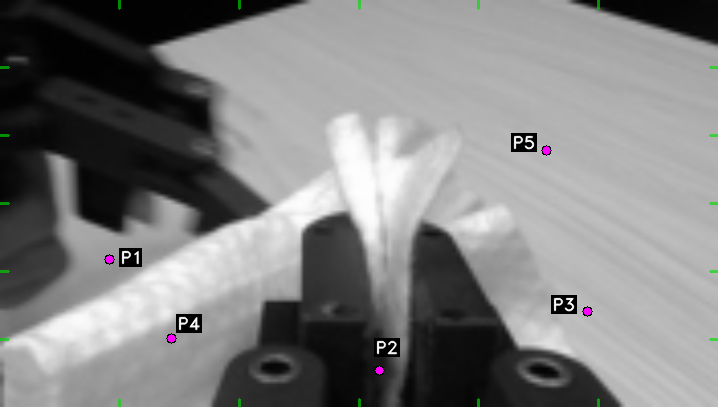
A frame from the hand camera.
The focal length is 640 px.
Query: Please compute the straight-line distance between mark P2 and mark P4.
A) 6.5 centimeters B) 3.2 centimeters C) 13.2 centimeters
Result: B
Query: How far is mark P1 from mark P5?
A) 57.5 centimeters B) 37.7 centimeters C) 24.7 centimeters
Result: C
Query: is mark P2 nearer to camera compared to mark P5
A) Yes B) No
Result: A
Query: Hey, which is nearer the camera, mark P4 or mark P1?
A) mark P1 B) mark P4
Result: B
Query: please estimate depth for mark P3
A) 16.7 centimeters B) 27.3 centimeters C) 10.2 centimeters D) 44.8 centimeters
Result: B
